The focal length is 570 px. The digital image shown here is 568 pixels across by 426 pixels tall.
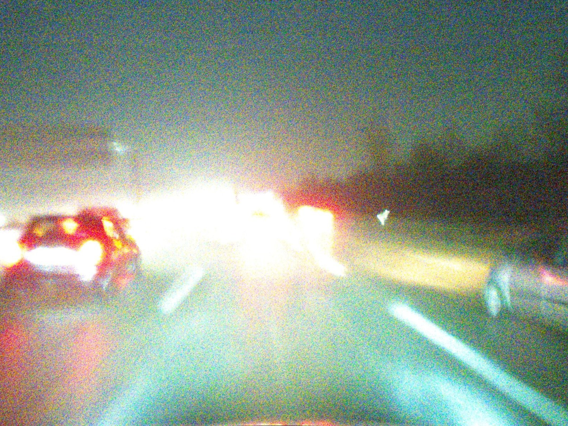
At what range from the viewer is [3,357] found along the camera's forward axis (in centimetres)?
593

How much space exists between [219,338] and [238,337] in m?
0.25

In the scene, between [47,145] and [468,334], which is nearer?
[468,334]

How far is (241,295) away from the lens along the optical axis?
34.8 ft

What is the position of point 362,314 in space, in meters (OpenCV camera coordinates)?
(1.21, 1.49, 8.89)

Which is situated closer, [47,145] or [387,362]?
[387,362]

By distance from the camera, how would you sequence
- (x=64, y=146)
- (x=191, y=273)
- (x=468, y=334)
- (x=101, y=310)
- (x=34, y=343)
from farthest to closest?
(x=64, y=146) > (x=191, y=273) > (x=101, y=310) > (x=468, y=334) > (x=34, y=343)

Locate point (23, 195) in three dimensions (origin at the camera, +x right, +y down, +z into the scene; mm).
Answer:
(-3589, -237, 7839)

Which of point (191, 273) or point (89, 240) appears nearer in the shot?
point (89, 240)

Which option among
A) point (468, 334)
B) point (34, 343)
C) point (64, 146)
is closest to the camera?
point (34, 343)

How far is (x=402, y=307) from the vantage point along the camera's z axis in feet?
30.9

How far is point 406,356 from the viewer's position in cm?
629

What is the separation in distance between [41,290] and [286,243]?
14.3 m

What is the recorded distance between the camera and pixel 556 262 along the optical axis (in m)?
6.68

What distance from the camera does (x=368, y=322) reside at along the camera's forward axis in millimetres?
8199

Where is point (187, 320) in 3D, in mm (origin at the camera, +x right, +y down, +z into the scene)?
(-1368, 1450, 8138)

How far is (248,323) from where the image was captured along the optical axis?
26.1 feet

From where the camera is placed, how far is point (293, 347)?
21.8 ft

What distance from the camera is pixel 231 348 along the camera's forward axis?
651cm

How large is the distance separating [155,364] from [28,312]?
324cm

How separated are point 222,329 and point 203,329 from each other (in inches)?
9.8

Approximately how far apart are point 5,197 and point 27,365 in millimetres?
2927

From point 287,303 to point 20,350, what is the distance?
4561mm
